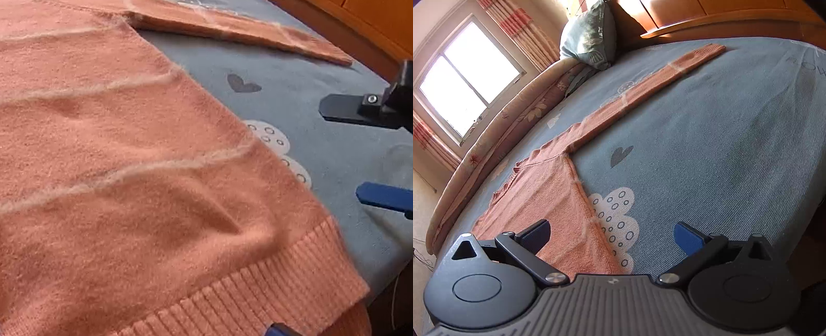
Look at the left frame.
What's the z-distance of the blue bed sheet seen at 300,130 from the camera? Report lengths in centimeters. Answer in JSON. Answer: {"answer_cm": 37.9}
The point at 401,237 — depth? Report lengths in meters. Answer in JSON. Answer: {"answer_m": 0.317}
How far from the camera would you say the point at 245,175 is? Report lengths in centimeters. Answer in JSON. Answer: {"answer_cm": 27.9}
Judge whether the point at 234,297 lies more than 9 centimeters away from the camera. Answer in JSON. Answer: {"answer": true}
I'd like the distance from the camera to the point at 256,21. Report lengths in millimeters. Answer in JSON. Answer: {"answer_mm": 611}
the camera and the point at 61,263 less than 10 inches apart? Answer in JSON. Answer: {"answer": true}
